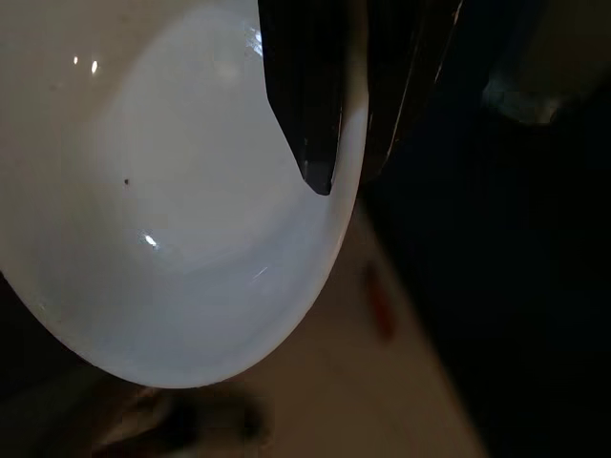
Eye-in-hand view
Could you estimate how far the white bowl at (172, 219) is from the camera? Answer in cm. 14.4 cm
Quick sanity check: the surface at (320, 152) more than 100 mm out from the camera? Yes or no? no
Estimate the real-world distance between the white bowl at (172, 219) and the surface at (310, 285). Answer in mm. 84 mm
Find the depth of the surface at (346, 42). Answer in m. 0.062 m
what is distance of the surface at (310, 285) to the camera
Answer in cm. 8.0 cm
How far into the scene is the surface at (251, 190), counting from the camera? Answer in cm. 13.3 cm
